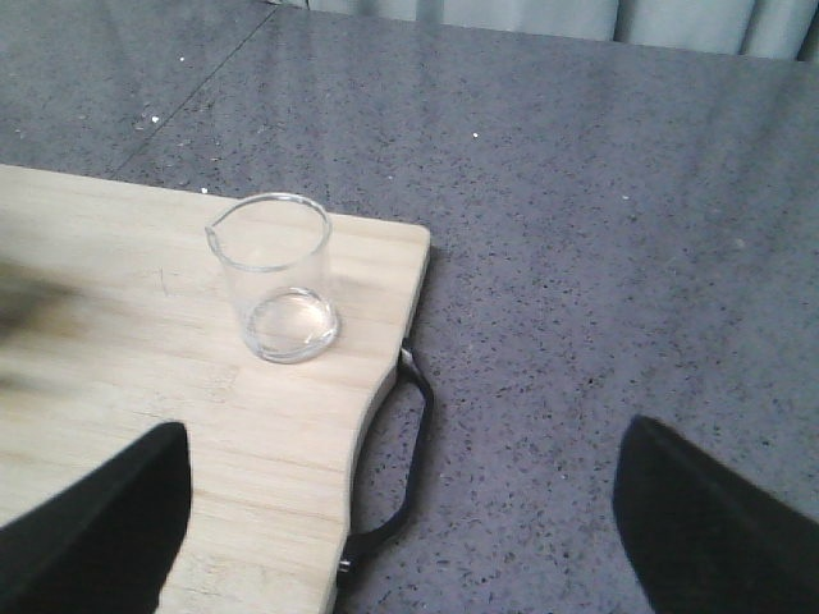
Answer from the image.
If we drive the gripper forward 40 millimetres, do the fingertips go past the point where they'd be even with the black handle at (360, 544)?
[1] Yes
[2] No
2
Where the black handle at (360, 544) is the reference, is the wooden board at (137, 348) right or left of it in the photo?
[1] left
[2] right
1
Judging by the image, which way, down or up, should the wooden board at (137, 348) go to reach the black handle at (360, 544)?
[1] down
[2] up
1
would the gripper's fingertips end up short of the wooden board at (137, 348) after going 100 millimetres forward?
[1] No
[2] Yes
2
